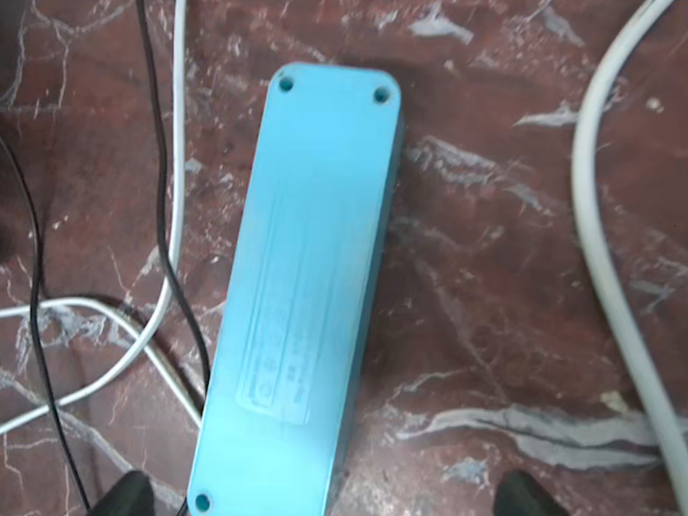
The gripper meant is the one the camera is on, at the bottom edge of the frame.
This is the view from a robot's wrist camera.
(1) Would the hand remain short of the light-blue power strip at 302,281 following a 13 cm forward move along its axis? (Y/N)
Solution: N
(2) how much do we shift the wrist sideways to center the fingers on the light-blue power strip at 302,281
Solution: Roughly 0.8 cm left for the light-blue power strip at 302,281.
